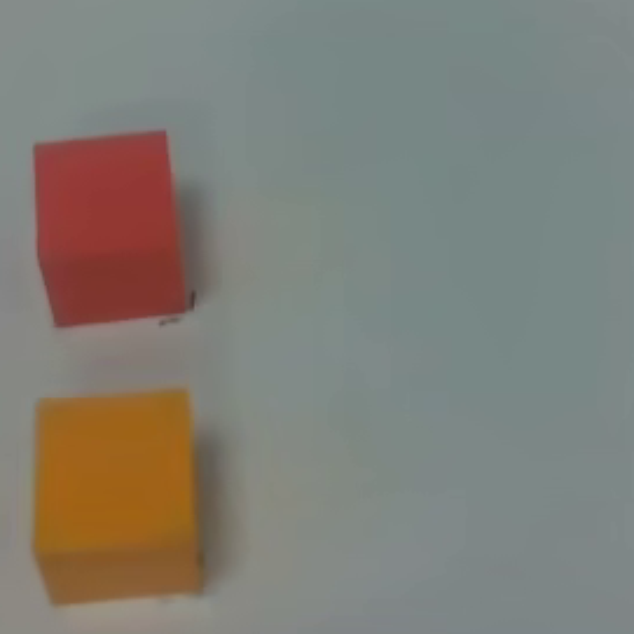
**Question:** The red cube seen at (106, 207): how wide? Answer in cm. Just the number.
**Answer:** 3.8

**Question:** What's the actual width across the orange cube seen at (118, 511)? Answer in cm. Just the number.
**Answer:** 3.9

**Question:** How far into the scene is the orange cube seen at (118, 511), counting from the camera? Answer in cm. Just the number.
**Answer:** 34.9

